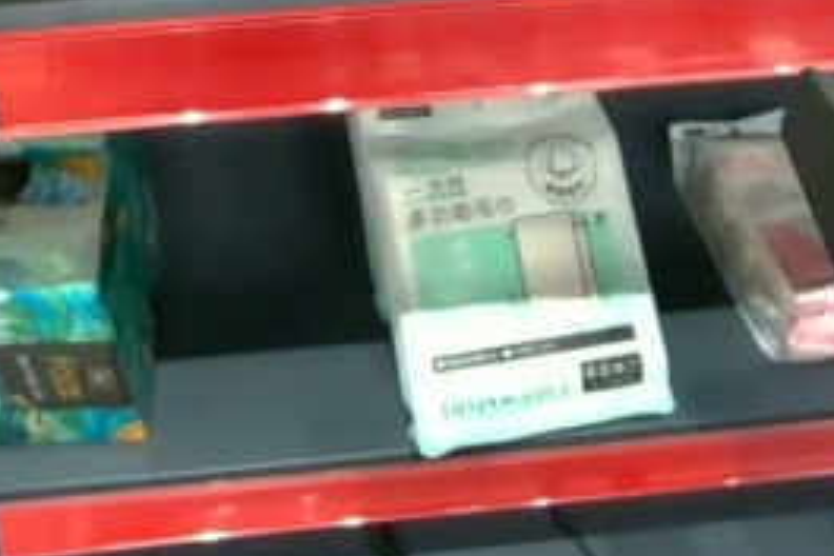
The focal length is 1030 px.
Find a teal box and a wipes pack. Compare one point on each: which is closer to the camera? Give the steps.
Teal box: pixel (42, 368), depth ≈ 62.2 cm
Wipes pack: pixel (503, 244), depth ≈ 68.8 cm
Depths: 62.2 < 68.8
Closer to the camera: teal box
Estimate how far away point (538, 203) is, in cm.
69.7
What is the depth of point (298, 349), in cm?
75.5
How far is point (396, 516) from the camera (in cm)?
70.9
